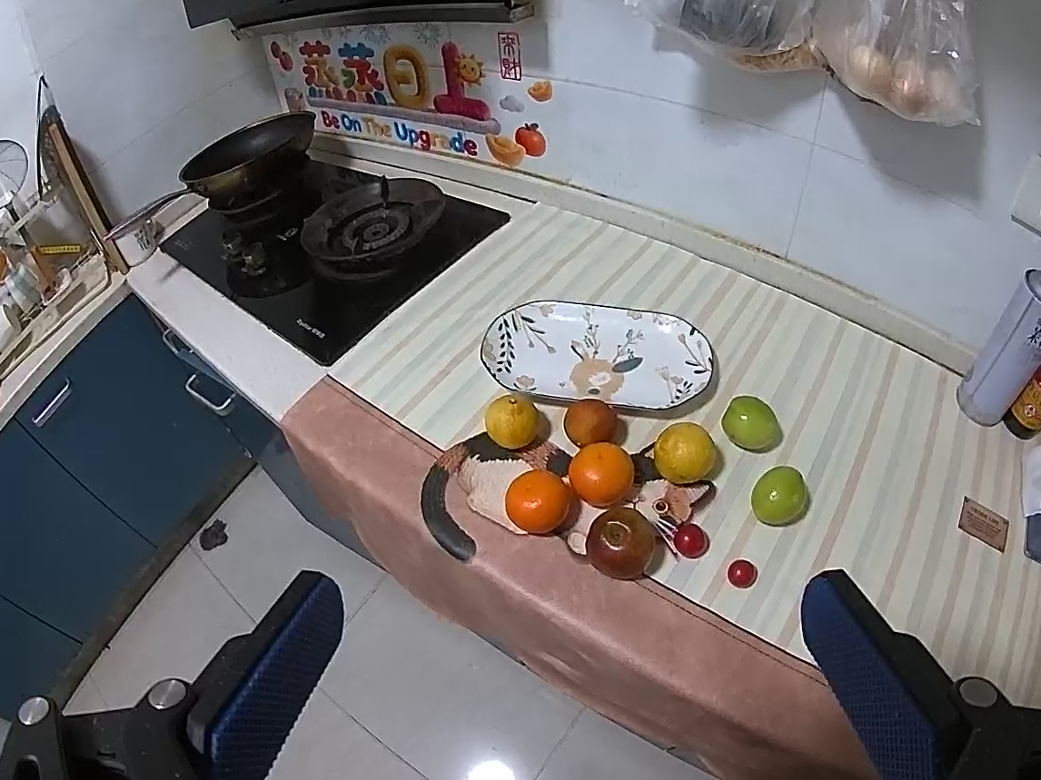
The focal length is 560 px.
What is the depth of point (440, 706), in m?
1.122
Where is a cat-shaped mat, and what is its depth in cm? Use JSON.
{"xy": [467, 476], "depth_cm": 59.2}
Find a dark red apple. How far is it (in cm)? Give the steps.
Pixel: (621, 541)
Edge pixels: (605, 574), (636, 510)
Span in pixels = √((636 − 605)² + (574 − 510)²) = 71 px
Actual span ≈ 6.5 cm
Depth = focal length × actual span / span in pixels = 560 × 6.5 / 71 = 51.3 cm
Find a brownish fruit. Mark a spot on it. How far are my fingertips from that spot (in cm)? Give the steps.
Where the fingertips would meet: at (569, 556), depth ≈ 13.1 cm
Brownish fruit: at (589, 421), depth ≈ 57.4 cm
Ahead = object depth − fingertip depth = 57.4 − 13.1 = 44.3 cm
Right of the fingertips ≈ 2.0 cm
Down from the fingertips ≈ -2.4 cm
Straight-line distance = √(ahead² + right² + down²) = √(44.3² + 2.0² + (-2.4)²) = 44.4 cm
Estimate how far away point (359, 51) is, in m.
0.877
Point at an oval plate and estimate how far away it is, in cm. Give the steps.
Pixel: (599, 355)
Edge pixels: (480, 343), (715, 368)
Span in pixels = √((715 − 480)² + (368 − 343)²) = 236 px
Actual span ≈ 28.7 cm
Depth = focal length × actual span / span in pixels = 560 × 28.7 / 236 = 68.1 cm
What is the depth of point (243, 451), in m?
1.455
